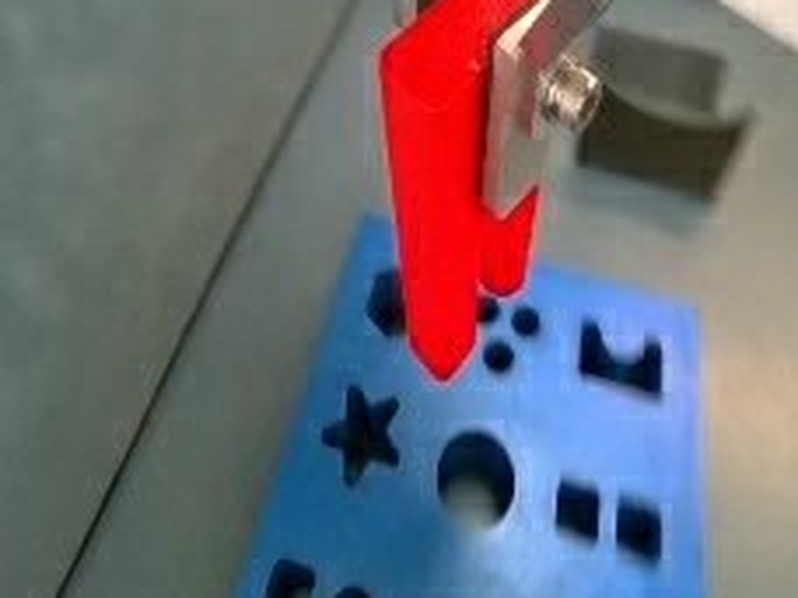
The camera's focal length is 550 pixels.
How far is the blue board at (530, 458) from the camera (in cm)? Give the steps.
Physical size ~ 23.4 cm
Opposite edges: (281, 458), (701, 458)
Size in pixels = 701 - 281 = 420 px
Depth = focal length * physical size / size in pixels = 550 * 23.4 / 420 = 30.6 cm
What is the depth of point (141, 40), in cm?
38.7
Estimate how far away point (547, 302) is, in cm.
35.0
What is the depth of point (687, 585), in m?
0.275
